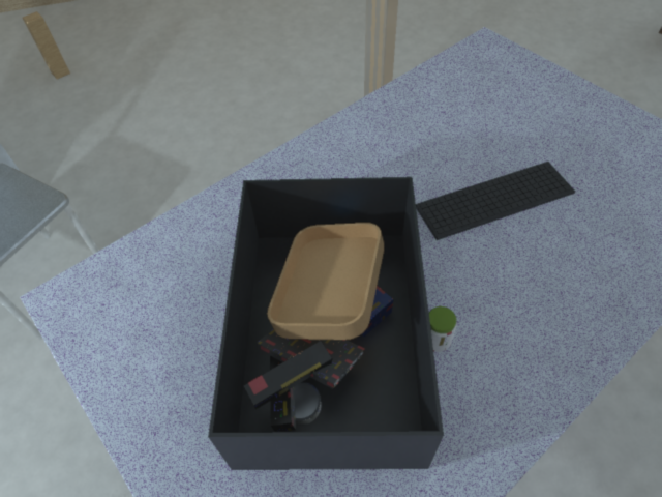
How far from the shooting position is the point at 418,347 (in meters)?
1.14

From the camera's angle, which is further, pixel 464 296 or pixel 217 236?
pixel 217 236

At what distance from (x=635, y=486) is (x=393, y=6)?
2047 mm

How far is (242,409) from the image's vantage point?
1.15 m

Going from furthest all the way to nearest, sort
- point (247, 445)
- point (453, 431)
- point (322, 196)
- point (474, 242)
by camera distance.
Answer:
point (474, 242) > point (322, 196) > point (453, 431) > point (247, 445)

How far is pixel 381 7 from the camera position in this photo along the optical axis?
2296 millimetres

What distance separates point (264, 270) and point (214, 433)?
0.53m

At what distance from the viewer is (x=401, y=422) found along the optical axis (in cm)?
112.3

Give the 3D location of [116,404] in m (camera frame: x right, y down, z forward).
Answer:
(-0.474, 0.344, 1.171)

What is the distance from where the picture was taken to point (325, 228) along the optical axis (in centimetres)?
126.6

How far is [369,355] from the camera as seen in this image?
3.992 feet

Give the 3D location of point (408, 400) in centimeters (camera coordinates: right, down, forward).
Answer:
(16.7, 32.9, 115.2)

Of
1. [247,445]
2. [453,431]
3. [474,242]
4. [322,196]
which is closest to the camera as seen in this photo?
[247,445]

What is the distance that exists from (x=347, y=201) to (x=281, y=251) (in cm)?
22.9

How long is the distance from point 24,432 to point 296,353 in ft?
4.60

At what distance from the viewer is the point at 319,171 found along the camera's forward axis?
157.5 centimetres

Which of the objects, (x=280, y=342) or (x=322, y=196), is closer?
(x=280, y=342)

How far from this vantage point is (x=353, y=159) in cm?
159.9

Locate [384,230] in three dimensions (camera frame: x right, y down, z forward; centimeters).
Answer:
(14.1, -4.8, 140.2)

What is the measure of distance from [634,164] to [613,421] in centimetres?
93.2

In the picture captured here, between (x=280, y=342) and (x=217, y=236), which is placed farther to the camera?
(x=217, y=236)

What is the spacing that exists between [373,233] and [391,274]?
15.9cm

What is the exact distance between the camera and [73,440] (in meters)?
1.91
